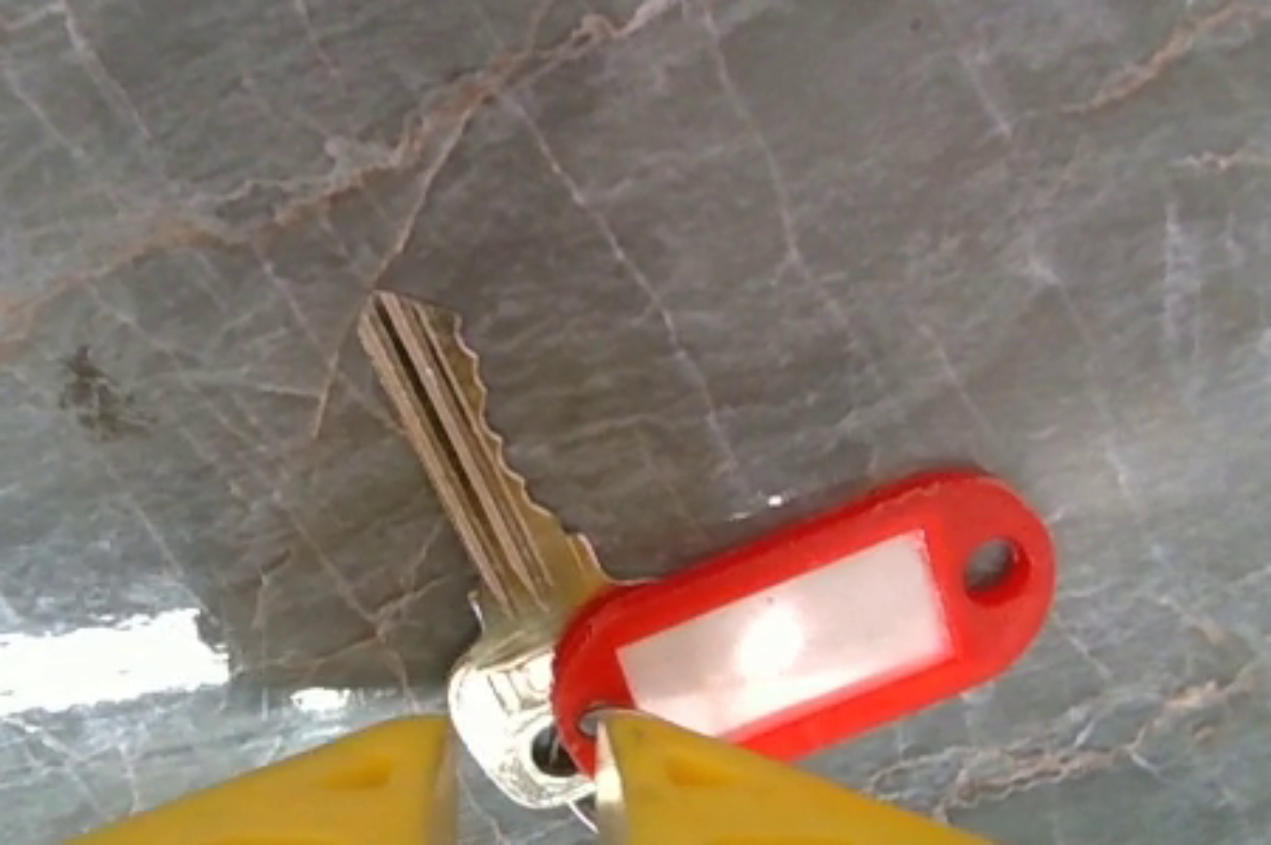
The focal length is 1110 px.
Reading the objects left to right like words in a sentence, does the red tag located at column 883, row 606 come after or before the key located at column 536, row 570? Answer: After
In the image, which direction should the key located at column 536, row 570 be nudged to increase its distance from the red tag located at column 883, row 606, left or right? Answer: Left
